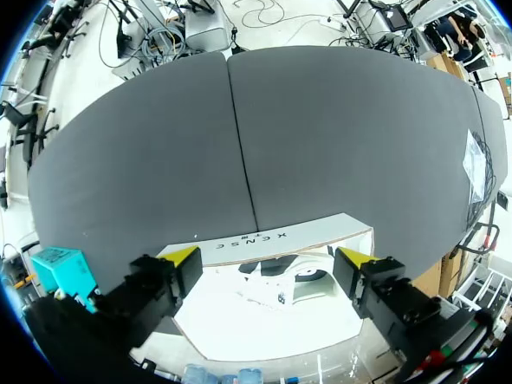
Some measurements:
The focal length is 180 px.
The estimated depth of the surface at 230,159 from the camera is 325 mm.
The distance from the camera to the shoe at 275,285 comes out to 245 mm.
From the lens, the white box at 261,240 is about 298 mm away.
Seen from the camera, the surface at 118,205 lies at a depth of 335 mm.
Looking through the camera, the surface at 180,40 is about 764 mm away.
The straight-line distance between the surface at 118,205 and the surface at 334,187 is 473 mm.
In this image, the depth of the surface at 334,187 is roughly 331 mm.
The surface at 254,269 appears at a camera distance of 277 mm.
